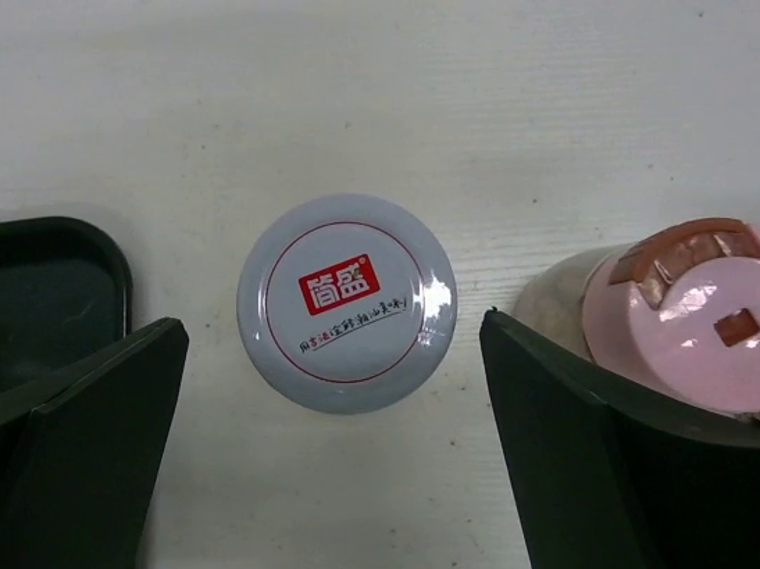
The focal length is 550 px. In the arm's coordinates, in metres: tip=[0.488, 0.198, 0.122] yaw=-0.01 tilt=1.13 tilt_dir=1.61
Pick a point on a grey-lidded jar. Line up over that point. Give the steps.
Grey-lidded jar: pixel (346, 303)
Spot straight below the gripper: (331, 328)
Gap right in the image ≈ 0.005 m
Gap up in the image ≈ 0.006 m
Image right, in the arm's axes = (cos(yaw), sin(yaw)) = (cos(-0.01), sin(-0.01)) = (1.000, -0.010)
Image up, in the arm's axes = (-sin(yaw), cos(yaw)) = (0.010, 1.000)
Move = gap right × image right + gap up × image up = 0.005 × (1.000, -0.010) + 0.006 × (0.010, 1.000) = (0.005, 0.006) m
Goal = tip + move = (0.488, 0.198) + (0.005, 0.006) = (0.493, 0.204) m
Distance to move = √(0.005² + 0.006²) = 0.008 m
Lined up to begin with (within 0.02 m)? 0.008 < 0.02, so yes
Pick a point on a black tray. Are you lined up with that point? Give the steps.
Black tray: pixel (28, 267)
Spot straight below the gripper: (331, 328)
Gap right in the image ≈ -0.161 m
Gap up in the image ≈ 0.044 m
Image right, in the arm's axes = (cos(yaw), sin(yaw)) = (cos(-0.01), sin(-0.01)) = (1.000, -0.010)
Image up, in the arm's axes = (-sin(yaw), cos(yaw)) = (0.010, 1.000)
Move = gap right × image right + gap up × image up = -0.161 × (1.000, -0.010) + 0.044 × (0.010, 1.000) = (-0.161, 0.046) m
Goal = tip + move = (0.488, 0.198) + (-0.161, 0.046) = (0.327, 0.244) m
Distance to move = √((-0.161)² + 0.046²) = 0.167 m
Lined up (within 0.02 m)? 0.167 ≥ 0.02, so no
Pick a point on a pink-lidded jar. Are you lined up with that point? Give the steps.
Pink-lidded jar: pixel (702, 322)
Spot straight below the gripper: (331, 328)
Gap right in the image ≈ 0.090 m
Gap up in the image ≈ -0.003 m
Image right, in the arm's axes = (cos(yaw), sin(yaw)) = (cos(-0.01), sin(-0.01)) = (1.000, -0.010)
Image up, in the arm's axes = (-sin(yaw), cos(yaw)) = (0.010, 1.000)
Move = gap right × image right + gap up × image up = 0.090 × (1.000, -0.010) + (-0.003) × (0.010, 1.000) = (0.090, -0.004) m
Goal = tip + move = (0.488, 0.198) + (0.090, -0.004) = (0.578, 0.194) m
Distance to move = √(0.090² + (-0.004)²) = 0.090 m
Lined up (within 0.02 m)? 0.090 ≥ 0.02, so no
